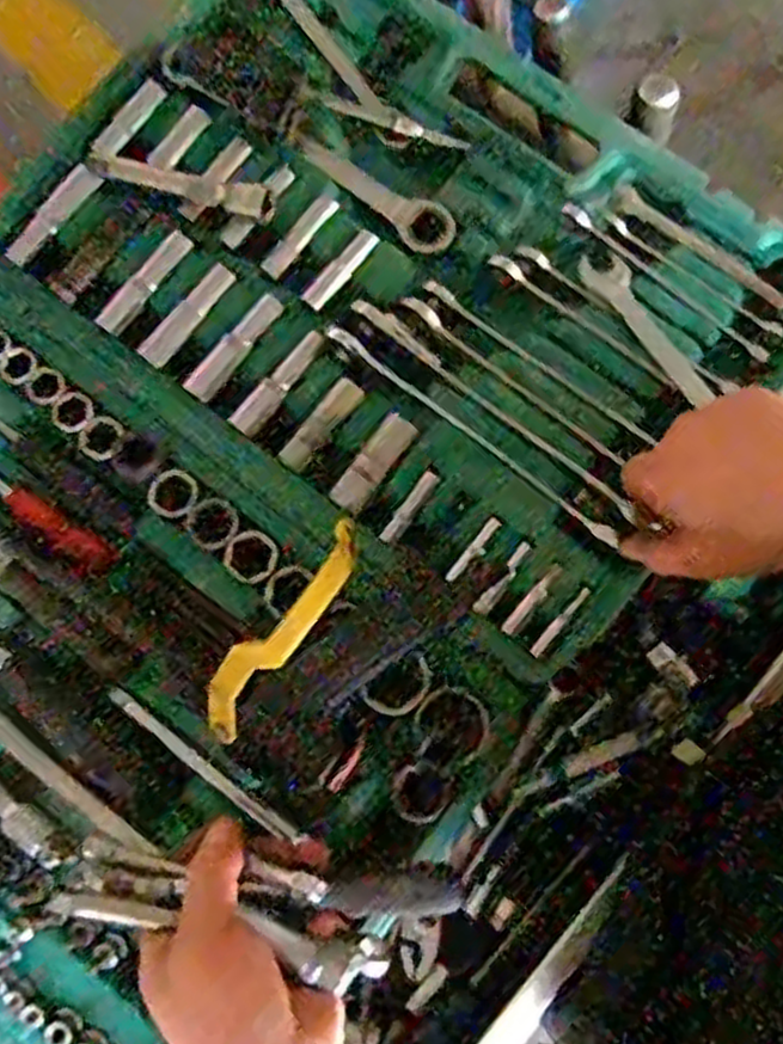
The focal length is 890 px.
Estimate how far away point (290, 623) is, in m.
0.483
